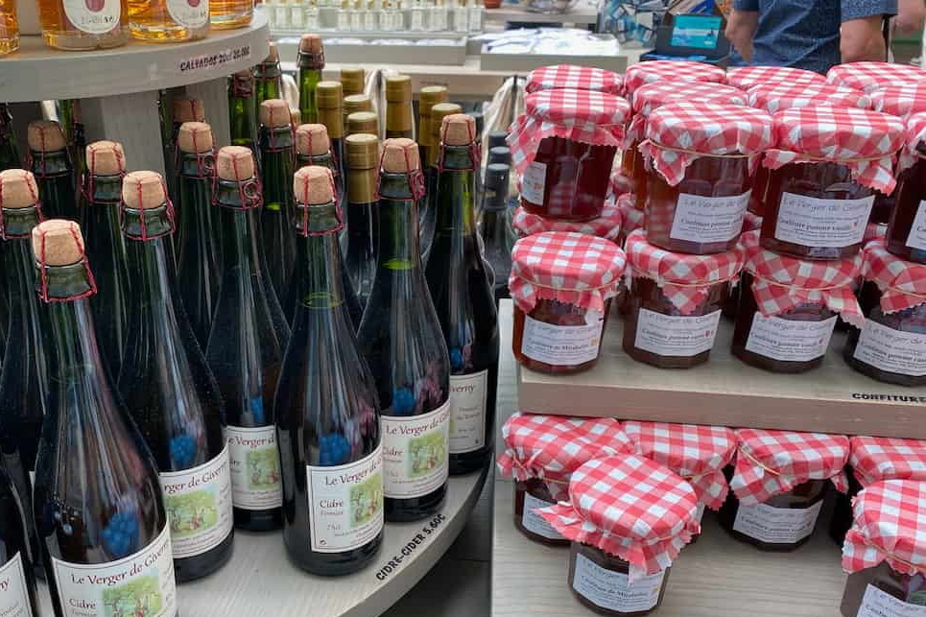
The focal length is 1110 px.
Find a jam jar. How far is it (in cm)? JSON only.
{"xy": [562, 298], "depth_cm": 80.0}
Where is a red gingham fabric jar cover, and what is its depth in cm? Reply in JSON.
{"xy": [628, 511], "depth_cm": 73.0}
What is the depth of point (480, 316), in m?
0.94
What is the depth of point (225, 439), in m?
0.81
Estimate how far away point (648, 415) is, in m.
0.84
